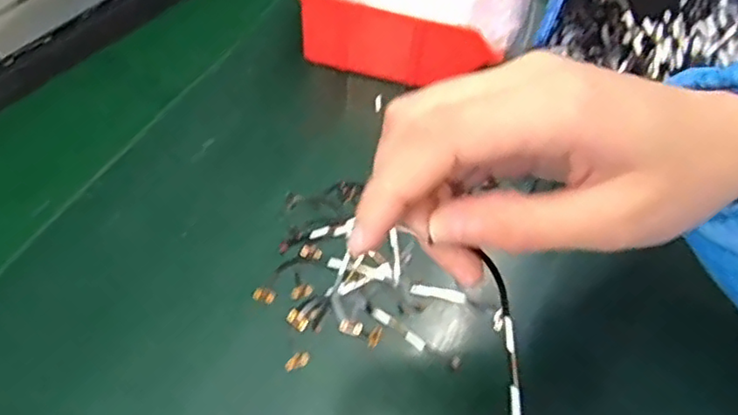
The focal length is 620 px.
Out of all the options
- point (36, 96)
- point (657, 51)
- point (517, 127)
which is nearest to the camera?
point (517, 127)

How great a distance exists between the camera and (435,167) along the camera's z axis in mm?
174

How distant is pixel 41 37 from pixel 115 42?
50mm

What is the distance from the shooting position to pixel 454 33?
14.15 inches

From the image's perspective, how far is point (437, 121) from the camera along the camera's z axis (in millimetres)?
177

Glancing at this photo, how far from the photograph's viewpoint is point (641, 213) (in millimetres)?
187

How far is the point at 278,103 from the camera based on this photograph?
1.408ft

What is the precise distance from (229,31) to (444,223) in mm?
279

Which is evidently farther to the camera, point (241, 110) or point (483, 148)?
point (241, 110)

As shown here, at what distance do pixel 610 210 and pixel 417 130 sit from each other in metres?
0.061

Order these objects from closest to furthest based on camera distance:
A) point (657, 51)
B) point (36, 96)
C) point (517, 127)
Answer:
1. point (517, 127)
2. point (657, 51)
3. point (36, 96)

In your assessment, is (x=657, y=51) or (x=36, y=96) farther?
(x=36, y=96)

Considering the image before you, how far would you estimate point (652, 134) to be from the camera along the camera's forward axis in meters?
0.188

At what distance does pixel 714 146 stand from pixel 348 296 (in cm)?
19.2

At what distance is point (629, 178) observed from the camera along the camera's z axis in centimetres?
18.4

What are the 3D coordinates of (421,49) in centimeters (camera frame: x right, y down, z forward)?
(3.1, -9.8, 37.8)

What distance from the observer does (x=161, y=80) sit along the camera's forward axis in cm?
40.4

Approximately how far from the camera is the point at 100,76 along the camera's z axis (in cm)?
39.8

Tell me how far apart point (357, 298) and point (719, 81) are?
0.633 feet

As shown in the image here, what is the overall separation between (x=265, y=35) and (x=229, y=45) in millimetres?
26

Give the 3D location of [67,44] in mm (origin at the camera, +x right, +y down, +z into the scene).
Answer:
(-206, -111, 402)

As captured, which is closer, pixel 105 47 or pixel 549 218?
pixel 549 218

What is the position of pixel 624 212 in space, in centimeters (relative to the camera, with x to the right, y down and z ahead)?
(7.4, 0.1, 18.6)
